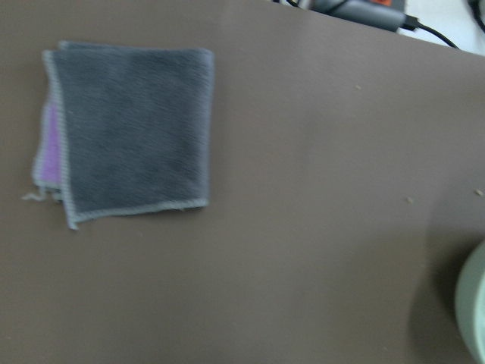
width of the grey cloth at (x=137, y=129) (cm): 13
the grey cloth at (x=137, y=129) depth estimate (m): 0.27
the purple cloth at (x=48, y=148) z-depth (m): 0.27
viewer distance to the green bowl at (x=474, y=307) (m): 0.24
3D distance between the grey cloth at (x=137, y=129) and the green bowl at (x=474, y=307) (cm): 27
